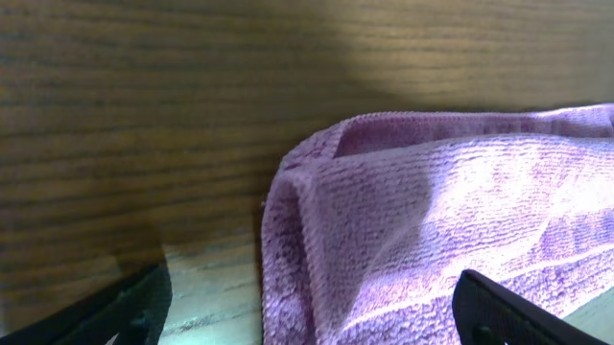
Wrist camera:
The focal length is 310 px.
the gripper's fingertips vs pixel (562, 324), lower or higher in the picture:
higher
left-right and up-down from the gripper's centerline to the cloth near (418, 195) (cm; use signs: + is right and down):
(3.7, -1.9)
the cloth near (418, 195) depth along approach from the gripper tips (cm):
2.0
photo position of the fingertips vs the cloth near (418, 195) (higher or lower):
lower
